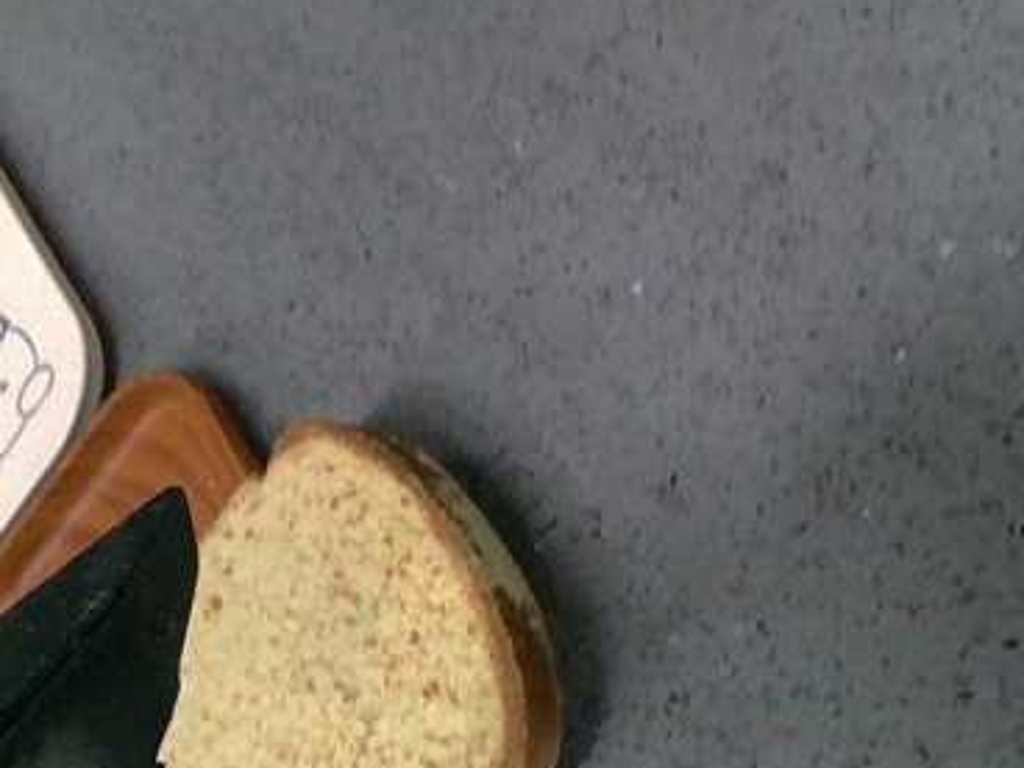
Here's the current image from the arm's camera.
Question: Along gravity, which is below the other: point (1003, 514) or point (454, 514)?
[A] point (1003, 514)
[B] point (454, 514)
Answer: [A]

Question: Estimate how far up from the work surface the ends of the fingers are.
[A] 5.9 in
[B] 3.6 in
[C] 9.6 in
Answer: [A]

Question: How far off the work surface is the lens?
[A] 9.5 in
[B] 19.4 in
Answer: [A]

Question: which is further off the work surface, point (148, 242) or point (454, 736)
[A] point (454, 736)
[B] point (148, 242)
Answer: [A]

